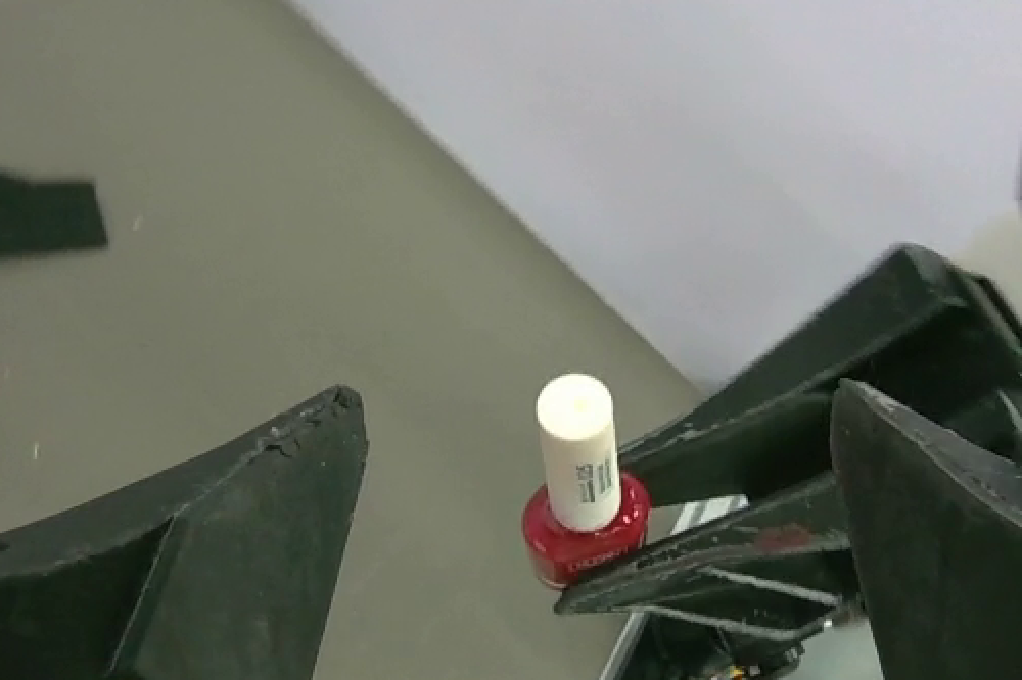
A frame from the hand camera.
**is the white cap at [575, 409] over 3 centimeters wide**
nope

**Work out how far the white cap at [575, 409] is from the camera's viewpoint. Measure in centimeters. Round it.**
16

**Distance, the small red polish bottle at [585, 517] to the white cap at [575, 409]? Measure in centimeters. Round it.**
3

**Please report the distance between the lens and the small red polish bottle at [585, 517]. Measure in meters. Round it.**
0.18

